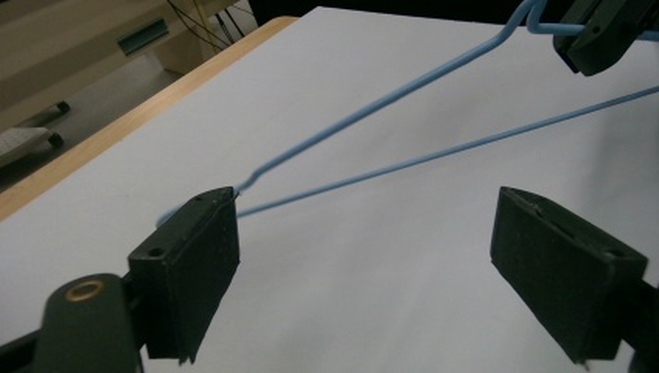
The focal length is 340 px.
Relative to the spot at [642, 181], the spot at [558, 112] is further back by 6.4 cm.
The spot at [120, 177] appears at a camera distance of 35.1 cm.
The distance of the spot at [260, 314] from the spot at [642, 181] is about 29.2 cm.
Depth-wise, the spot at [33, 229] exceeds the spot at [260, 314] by 9.4 cm.
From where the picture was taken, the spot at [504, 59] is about 38.4 cm away.
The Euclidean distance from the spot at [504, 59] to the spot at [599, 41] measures 27.8 cm.
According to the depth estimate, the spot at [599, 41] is 13.6 cm from the camera.
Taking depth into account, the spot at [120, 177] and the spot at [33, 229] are 8.7 cm apart.
